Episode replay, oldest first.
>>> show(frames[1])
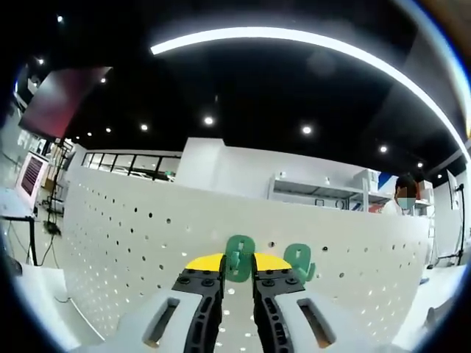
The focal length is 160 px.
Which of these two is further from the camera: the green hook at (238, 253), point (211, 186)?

point (211, 186)

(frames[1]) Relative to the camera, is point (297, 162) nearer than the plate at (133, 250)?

no

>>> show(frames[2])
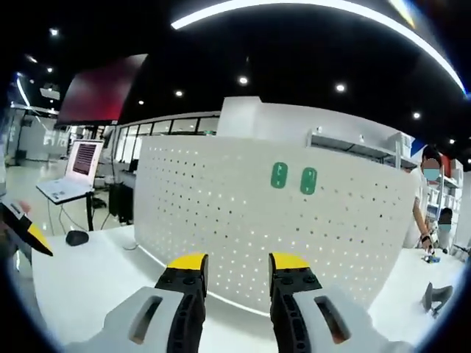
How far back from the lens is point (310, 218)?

24 cm

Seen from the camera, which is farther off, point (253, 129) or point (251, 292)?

point (253, 129)

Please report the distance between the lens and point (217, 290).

30 cm

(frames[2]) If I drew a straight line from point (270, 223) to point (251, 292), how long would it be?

17 cm

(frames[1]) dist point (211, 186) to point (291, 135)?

168 cm

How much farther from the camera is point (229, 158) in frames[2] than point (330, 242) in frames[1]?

18 cm

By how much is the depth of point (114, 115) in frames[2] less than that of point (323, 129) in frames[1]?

187 cm

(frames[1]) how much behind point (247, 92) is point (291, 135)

55 cm

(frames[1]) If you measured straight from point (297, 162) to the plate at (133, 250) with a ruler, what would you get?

288 cm

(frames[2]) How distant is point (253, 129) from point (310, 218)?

255 cm

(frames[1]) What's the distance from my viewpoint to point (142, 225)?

15 cm

